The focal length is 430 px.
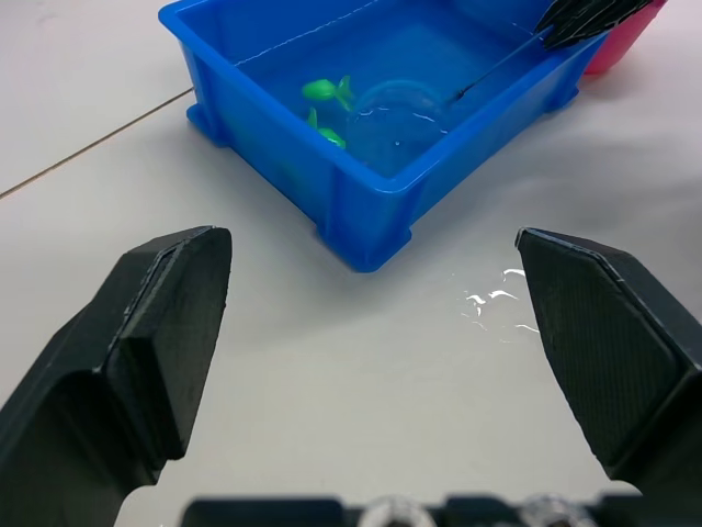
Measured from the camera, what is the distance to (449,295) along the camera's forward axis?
25.9cm

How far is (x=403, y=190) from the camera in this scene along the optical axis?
0.204 m

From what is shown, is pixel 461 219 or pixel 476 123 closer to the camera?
pixel 476 123

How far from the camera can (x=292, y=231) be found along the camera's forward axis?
275mm

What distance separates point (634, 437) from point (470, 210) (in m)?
0.241

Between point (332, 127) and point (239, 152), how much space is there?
0.068 metres

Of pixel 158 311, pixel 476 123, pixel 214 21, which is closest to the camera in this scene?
pixel 158 311

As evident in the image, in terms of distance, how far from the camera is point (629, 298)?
64 millimetres

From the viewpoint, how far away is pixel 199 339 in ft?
0.246

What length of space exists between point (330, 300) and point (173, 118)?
188mm

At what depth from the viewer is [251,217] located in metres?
0.279

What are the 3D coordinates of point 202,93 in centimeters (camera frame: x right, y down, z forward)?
(-9.5, -10.6, 27.3)

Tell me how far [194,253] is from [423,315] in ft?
0.634

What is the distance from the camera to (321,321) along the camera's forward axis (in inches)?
9.60

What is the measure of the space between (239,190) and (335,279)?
9.3cm

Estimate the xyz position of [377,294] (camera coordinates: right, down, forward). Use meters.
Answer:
(0.016, 0.020, 0.256)

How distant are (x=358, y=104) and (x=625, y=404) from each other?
0.959 ft

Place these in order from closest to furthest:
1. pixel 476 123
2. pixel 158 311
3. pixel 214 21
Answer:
1. pixel 158 311
2. pixel 476 123
3. pixel 214 21

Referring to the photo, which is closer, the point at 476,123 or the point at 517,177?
the point at 476,123

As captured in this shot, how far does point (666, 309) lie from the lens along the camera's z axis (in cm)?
6.2

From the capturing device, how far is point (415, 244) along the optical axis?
0.277 metres

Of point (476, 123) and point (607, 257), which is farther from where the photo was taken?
point (476, 123)

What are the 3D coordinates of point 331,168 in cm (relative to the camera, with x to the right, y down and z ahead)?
(-1.0, -4.6, 21.4)
